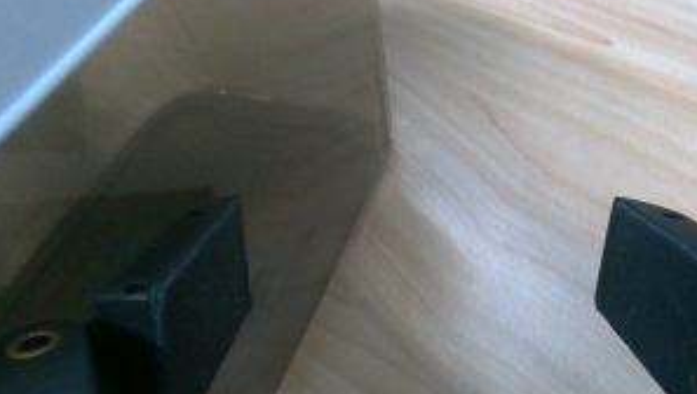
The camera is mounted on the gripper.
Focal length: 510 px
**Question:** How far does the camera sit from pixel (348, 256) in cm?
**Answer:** I'd estimate 18 cm.

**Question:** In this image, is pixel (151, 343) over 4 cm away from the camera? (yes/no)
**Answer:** Yes.

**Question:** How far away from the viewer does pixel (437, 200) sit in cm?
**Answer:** It's about 18 cm away.

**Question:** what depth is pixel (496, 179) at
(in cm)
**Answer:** 18 cm or so.

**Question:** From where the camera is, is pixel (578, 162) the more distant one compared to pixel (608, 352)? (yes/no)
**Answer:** Yes.

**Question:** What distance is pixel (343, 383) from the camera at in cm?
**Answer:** 15 cm, roughly.

